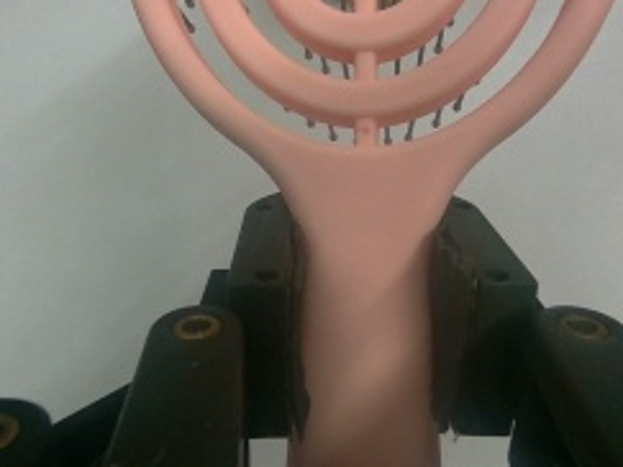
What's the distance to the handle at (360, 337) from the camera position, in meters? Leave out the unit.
0.078
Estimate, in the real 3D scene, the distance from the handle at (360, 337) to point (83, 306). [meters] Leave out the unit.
0.175
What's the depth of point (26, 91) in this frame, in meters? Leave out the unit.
0.256
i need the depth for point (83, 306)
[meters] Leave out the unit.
0.222
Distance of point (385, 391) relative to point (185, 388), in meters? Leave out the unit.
0.029
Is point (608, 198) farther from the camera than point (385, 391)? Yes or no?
Yes.
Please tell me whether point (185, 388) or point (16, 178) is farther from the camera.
point (16, 178)
